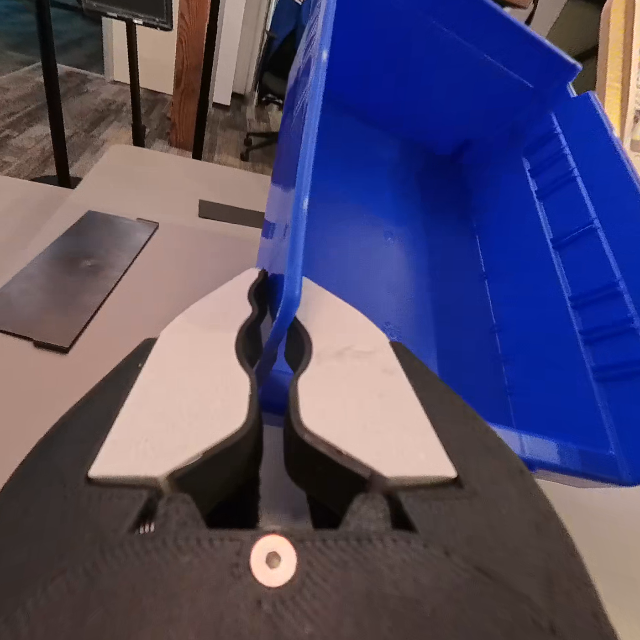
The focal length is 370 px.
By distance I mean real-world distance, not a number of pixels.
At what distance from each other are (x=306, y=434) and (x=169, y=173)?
520 mm

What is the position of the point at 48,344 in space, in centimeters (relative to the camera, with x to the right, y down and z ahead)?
(-19.1, 1.7, 23.5)

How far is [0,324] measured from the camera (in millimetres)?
232

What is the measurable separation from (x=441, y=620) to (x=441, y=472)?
2.4 centimetres

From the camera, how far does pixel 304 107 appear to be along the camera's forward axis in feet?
0.484

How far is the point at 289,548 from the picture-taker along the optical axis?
5.2cm

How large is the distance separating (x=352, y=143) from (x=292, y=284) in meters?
0.234

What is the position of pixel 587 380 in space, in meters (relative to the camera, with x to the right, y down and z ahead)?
(0.145, 0.033, 0.227)

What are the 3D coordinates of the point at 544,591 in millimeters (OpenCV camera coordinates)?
(29, 36, 55)

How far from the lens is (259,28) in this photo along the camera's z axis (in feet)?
11.487

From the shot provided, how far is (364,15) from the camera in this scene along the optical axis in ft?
0.852

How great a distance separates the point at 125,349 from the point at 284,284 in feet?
0.679

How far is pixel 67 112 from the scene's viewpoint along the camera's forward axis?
2358mm

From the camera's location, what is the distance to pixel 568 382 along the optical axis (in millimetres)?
234

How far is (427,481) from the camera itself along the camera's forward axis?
0.218 ft

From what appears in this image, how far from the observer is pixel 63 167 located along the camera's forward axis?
4.627 ft
